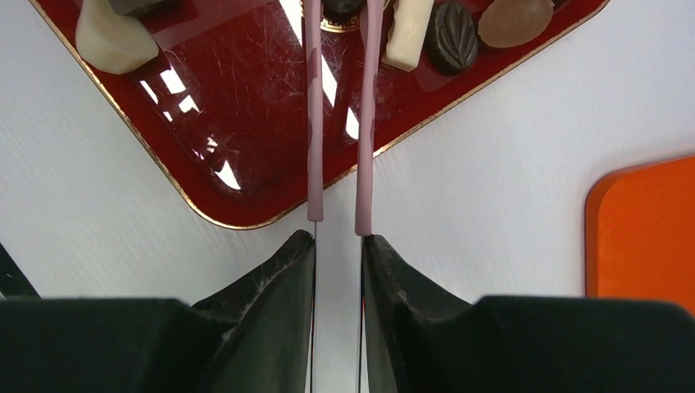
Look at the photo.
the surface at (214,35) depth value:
0.167 m
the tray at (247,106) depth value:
0.175 m
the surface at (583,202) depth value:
0.211 m
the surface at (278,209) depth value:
0.177 m
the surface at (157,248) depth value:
0.186 m
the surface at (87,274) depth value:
0.184 m
